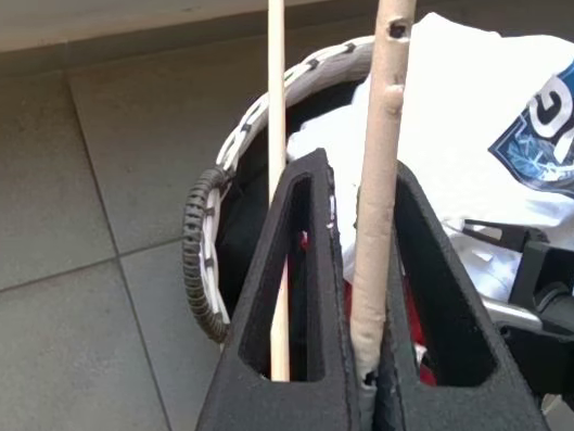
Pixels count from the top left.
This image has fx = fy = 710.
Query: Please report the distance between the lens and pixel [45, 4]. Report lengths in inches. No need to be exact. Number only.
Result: 28
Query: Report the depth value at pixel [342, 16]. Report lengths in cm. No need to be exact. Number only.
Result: 101
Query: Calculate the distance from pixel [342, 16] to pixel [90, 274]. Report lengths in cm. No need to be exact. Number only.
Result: 50
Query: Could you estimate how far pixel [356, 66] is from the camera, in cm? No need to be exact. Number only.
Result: 62
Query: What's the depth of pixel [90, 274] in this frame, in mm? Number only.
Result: 842
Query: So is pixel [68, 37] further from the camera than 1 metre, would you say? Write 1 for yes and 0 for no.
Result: 0
